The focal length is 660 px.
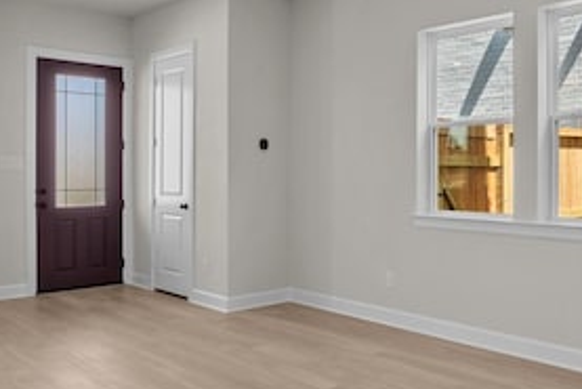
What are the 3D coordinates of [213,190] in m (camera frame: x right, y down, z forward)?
(-0.68, -0.05, 6.09)

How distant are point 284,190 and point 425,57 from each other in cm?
197

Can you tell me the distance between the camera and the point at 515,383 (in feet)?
12.6

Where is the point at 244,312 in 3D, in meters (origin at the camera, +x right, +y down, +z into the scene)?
(-0.38, 1.01, 5.91)

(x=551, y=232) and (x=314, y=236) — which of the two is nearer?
(x=551, y=232)

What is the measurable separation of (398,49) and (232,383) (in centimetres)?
282

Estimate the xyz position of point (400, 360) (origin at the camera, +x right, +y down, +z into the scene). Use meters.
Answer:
(0.73, 1.08, 4.36)

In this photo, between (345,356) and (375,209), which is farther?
(375,209)

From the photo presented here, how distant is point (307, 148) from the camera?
6.09 metres

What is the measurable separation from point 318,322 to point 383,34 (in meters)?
2.42

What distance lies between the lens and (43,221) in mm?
6904

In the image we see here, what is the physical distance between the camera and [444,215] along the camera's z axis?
490cm

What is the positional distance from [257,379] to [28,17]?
453 centimetres

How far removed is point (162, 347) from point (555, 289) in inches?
107

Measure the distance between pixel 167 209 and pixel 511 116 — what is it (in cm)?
369

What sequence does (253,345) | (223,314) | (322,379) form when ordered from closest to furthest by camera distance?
1. (322,379)
2. (253,345)
3. (223,314)

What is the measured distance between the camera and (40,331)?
540 cm

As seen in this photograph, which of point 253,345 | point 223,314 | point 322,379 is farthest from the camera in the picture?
point 223,314

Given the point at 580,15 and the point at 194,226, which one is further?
the point at 194,226

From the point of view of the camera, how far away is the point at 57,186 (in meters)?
7.00

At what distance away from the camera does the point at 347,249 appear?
5.72 meters

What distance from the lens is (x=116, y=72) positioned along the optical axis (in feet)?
24.0

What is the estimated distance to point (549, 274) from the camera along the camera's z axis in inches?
165
